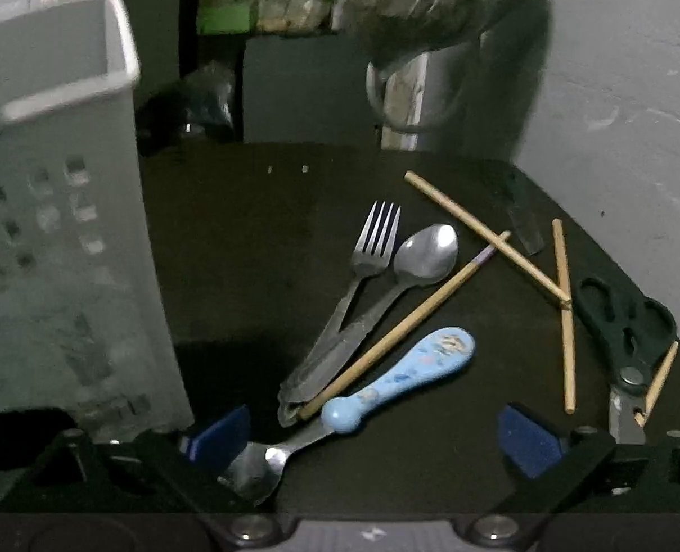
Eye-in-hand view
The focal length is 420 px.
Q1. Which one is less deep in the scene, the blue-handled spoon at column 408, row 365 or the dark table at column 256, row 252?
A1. The blue-handled spoon

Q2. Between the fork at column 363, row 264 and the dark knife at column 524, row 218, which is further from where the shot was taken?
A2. The dark knife

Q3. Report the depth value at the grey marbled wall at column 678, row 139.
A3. 22.7 cm

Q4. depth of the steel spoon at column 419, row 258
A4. 26.4 cm

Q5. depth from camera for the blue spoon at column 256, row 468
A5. 15.0 cm

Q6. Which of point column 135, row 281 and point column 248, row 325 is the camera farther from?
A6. Point column 248, row 325

